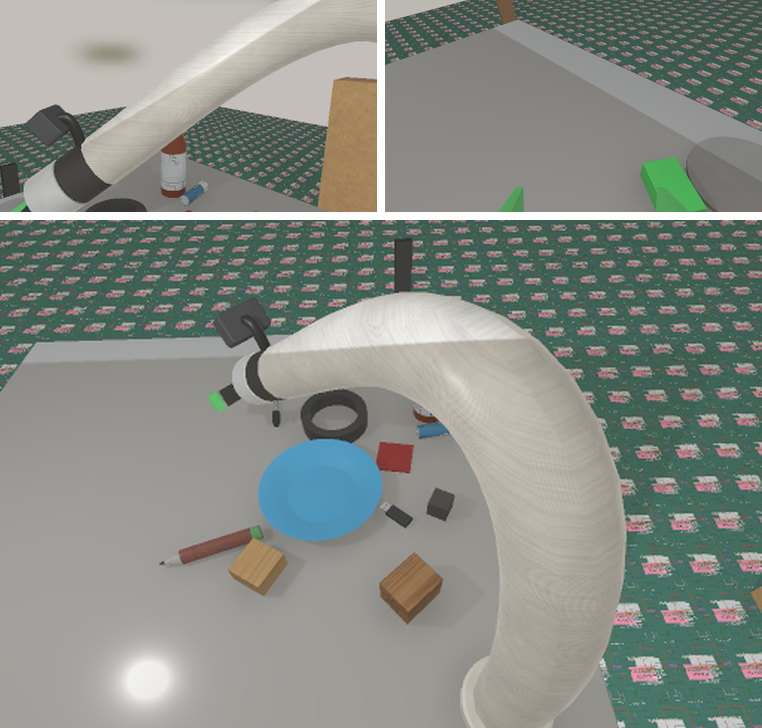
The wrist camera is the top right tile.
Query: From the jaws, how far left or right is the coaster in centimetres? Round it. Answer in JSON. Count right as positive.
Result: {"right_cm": 13}
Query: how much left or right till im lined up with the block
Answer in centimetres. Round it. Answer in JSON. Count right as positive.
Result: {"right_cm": 7}
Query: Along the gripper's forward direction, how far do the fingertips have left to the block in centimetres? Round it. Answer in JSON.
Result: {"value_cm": 4}
